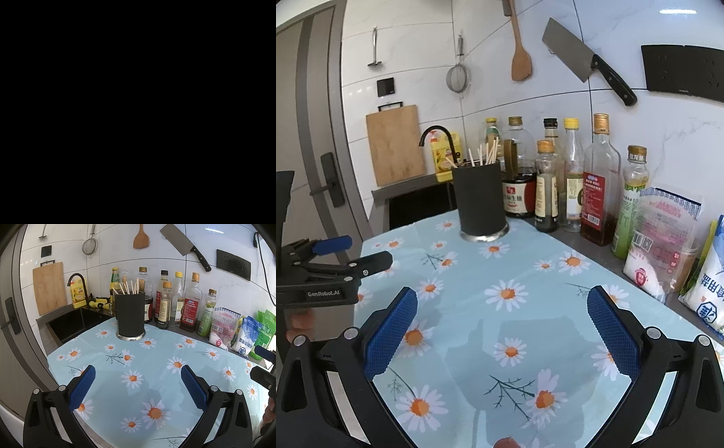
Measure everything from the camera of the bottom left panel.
Determine whether the black utensil holder @ x=129, y=314 is wider than 20 centimetres.
A) No B) Yes

A) No

From the camera's point of view, which is nearer: the daisy-print cloth @ x=151, y=361 or the black sink @ x=72, y=326?
A) the black sink B) the daisy-print cloth

B) the daisy-print cloth

